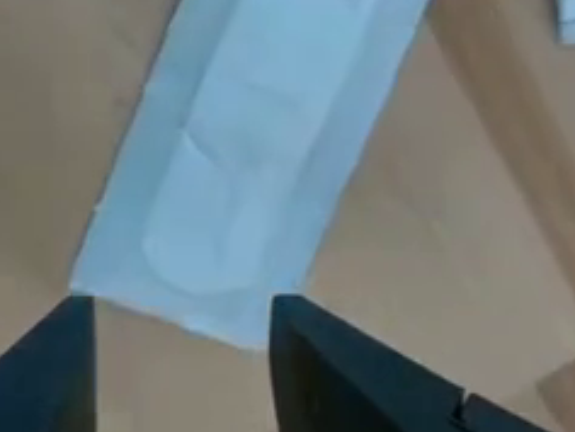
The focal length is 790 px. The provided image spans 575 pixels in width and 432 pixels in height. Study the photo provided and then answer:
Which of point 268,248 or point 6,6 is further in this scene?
point 268,248

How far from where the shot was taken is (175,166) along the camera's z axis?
0.12 metres

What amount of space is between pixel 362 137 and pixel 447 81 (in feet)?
0.05

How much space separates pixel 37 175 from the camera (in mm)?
115

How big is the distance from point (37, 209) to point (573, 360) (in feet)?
0.31

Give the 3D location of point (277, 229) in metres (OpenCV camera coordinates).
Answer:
(-0.002, 0.002, 0.127)

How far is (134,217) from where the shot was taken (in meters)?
0.12

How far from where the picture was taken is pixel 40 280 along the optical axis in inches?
4.72

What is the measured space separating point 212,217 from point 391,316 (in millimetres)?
35

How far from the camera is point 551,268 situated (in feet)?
0.46

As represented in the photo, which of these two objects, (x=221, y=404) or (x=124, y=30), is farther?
(x=221, y=404)

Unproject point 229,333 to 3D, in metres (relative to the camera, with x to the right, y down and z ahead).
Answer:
(-0.010, 0.019, 0.130)

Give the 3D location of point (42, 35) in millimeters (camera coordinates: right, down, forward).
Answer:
(-35, -26, 109)

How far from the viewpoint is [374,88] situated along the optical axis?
0.12 metres

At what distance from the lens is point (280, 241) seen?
5.03 inches

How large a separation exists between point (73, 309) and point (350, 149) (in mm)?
51

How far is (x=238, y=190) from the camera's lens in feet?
0.41

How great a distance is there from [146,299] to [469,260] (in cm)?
5.3

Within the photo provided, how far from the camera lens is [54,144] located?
11.4cm
